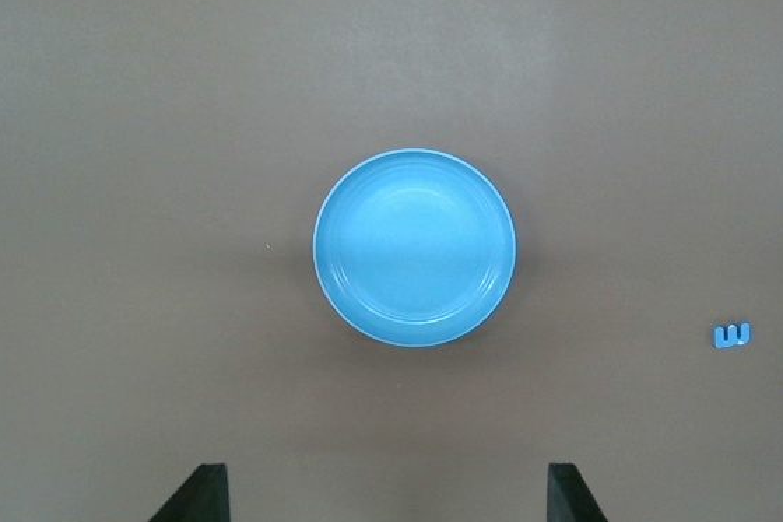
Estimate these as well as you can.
- the blue plate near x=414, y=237 offset from fingertips along pointing direction: 389 millimetres
- Image up/down needed from the gripper axis for the blue plate: up
